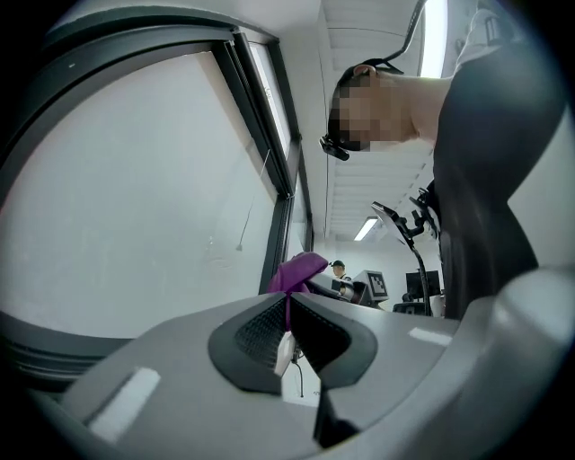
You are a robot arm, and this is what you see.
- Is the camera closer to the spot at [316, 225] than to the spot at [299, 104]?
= Nope.
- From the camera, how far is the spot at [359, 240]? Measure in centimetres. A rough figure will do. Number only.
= 379
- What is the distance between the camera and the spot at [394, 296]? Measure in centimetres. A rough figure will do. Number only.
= 303
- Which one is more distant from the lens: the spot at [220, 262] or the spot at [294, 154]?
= spot at [294, 154]
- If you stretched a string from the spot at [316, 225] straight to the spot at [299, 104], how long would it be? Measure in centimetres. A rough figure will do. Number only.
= 263
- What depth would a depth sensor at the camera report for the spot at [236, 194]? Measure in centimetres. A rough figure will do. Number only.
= 48
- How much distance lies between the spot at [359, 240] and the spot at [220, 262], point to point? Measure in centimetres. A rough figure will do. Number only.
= 414
